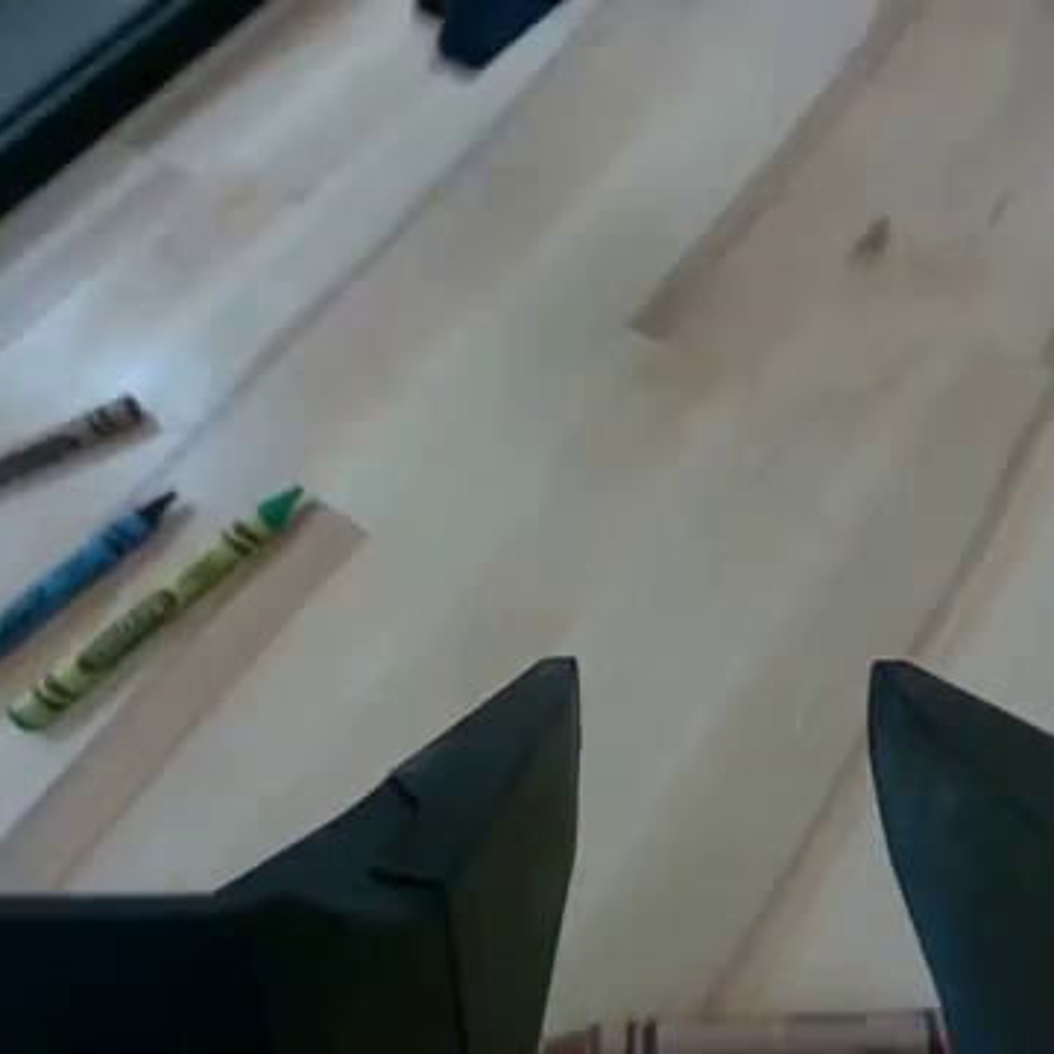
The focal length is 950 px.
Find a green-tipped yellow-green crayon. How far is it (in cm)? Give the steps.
Location: (68, 683)
Opposite edges: (16, 725), (304, 490)
Span in the image = sqrt((304 - 16)**2 + (725 - 490)**2) = 372 px
Physical span ~ 9.3 cm
Depth = focal length * physical span / span in the image = 950 * 9.3 / 372 = 23.8 cm
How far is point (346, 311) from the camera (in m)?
0.302
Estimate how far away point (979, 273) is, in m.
0.285
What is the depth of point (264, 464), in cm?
27.8
